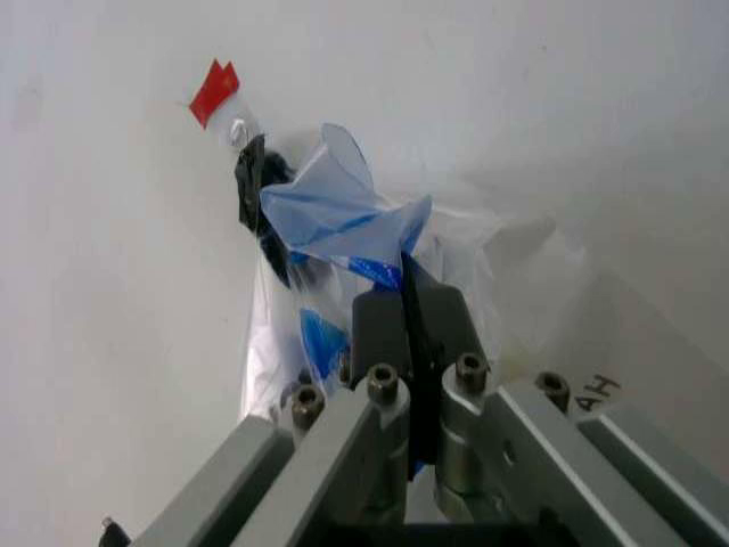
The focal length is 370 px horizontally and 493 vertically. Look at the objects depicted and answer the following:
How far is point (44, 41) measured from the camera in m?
0.427

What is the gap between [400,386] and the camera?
0.089m

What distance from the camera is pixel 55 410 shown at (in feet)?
1.708

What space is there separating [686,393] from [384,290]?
0.331 m

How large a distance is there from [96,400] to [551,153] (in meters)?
0.589

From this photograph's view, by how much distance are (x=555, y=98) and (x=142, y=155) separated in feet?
1.390

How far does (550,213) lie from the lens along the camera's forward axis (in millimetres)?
319

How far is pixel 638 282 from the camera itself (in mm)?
310

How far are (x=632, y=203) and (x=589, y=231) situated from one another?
0.035 metres

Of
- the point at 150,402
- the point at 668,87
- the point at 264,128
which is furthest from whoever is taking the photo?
the point at 150,402

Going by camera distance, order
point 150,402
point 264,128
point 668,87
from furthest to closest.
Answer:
point 150,402 > point 264,128 > point 668,87

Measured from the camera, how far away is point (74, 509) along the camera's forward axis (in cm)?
54.4

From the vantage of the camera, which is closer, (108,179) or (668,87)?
(668,87)

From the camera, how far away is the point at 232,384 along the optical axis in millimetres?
434

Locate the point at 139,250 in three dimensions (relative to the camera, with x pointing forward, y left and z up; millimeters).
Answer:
(439, 265, 24)

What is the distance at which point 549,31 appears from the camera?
0.978 ft

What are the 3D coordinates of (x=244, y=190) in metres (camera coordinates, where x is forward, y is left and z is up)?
(0.362, 0.115, 0.063)

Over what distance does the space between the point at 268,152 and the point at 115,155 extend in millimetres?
210

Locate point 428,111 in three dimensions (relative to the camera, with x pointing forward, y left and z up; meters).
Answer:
(0.331, -0.060, 0.111)

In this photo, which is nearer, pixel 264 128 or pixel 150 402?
pixel 264 128

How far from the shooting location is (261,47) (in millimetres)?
361

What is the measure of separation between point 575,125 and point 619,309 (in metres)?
0.123
